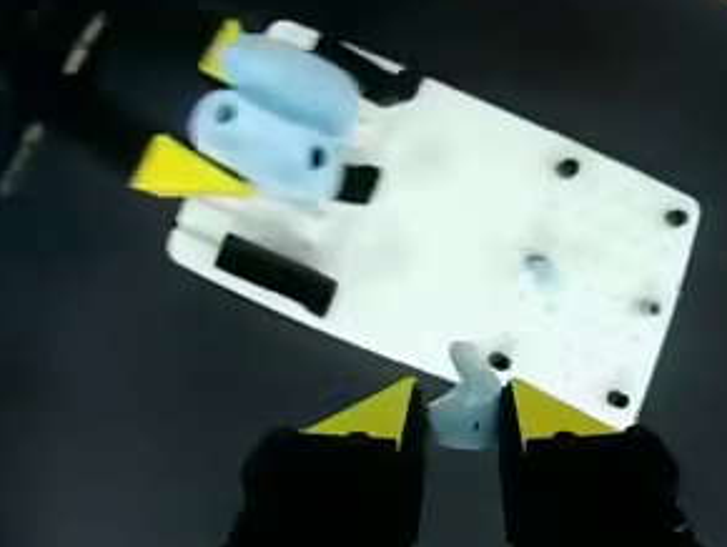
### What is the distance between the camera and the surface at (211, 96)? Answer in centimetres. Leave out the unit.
16.0

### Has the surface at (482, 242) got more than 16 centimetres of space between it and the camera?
Yes.

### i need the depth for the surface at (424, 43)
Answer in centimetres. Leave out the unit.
30.4

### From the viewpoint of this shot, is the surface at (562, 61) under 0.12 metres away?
No.

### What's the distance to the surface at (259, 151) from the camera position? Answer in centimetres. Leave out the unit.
16.1

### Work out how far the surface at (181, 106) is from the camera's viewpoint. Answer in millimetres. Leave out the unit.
169

